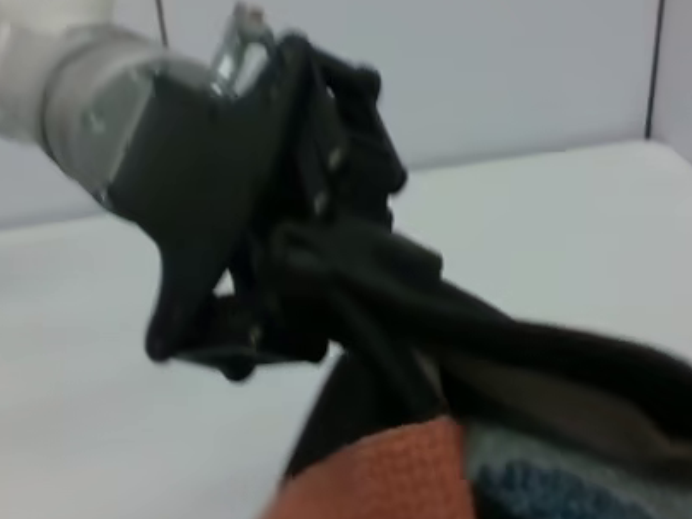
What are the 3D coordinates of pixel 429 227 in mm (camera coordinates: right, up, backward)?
(61, 23, -757)

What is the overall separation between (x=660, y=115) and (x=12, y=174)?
51.8 centimetres

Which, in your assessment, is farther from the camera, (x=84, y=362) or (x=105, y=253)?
(x=105, y=253)

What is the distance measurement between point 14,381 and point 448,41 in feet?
1.361

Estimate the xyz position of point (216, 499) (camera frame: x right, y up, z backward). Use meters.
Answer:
(-0.066, -0.122, -0.531)

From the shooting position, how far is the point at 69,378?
24.77 inches

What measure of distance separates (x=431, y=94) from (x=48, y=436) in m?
0.413

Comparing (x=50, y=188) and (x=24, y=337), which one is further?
(x=50, y=188)

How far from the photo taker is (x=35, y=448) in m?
0.574

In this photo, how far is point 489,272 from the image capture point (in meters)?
0.699

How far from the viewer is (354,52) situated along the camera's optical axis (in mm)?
802

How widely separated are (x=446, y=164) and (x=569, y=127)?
10.9 cm

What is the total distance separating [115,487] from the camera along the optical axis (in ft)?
1.783

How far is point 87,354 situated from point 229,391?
0.338 feet

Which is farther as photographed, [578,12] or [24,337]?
[578,12]

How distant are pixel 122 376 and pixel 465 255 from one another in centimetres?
24.8

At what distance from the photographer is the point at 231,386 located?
2.009 ft

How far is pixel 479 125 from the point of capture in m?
0.855

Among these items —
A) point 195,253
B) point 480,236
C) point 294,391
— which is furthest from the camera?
point 480,236

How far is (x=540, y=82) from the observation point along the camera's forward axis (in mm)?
845

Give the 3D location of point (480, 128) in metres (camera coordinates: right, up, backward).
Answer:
(0.112, 0.109, -0.857)

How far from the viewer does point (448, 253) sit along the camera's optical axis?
0.724 metres

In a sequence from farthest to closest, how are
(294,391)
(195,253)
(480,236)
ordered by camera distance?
(480,236) → (294,391) → (195,253)
